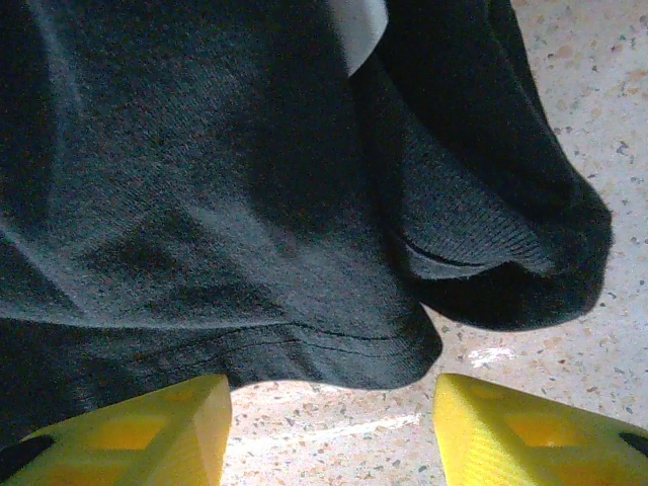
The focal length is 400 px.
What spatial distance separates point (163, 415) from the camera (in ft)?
0.233

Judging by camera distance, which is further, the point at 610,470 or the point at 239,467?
the point at 239,467

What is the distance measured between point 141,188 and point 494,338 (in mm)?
114

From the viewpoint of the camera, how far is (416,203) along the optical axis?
78mm

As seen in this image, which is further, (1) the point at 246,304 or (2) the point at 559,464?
(1) the point at 246,304

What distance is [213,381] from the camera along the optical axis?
86mm

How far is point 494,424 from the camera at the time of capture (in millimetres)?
66

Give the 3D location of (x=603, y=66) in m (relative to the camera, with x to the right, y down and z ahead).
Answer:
(0.081, -0.053, 0.114)

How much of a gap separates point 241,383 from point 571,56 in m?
0.142

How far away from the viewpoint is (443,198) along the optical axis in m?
0.076

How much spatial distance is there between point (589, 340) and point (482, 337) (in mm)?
34

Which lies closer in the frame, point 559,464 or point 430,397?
point 559,464

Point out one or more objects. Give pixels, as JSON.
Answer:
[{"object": "white label", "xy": [354, 25]}]

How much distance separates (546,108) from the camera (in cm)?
11.8

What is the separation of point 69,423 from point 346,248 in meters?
0.060

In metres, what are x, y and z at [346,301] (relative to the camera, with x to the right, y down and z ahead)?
(0.005, 0.013, 0.095)

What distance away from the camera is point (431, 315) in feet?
0.434

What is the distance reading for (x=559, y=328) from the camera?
0.128 metres
